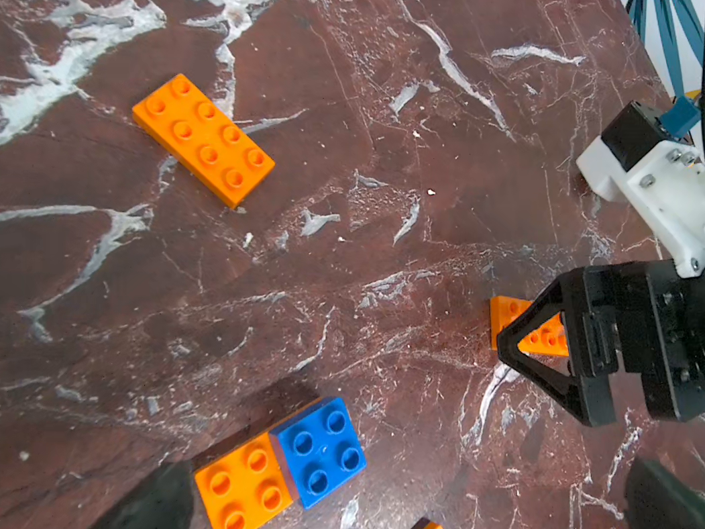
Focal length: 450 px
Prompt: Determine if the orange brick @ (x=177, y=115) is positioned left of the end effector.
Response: yes

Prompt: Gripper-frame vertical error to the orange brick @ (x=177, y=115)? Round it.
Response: up by 3 centimetres

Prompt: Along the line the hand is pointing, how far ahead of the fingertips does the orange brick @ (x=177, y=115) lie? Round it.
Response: around 16 centimetres

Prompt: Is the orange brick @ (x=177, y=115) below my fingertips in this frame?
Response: no

